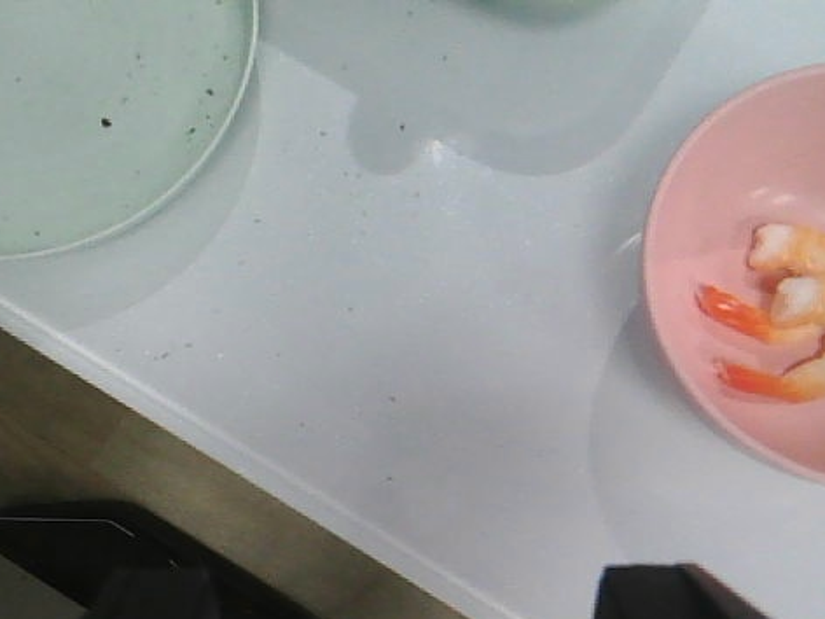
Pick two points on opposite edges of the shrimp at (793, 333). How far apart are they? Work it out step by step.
Physical size ≈ 6.2 cm
Opposite edges: (765, 225), (811, 398)
Size in pixels = √((811 − 765)² + (398 − 225)²) = 179 px
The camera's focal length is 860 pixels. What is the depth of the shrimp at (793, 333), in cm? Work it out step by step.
Distance from the camera = focal length × physical size ÷ size in pixels = 860 × 6.2 ÷ 179 = 29.8 cm
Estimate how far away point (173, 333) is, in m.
0.321
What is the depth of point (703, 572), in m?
0.108
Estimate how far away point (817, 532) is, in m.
0.304
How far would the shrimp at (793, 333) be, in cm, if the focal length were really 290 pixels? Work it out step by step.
Distance from the camera = focal length × physical size ÷ size in pixels = 290 × 6.2 ÷ 179 = 10.0 cm
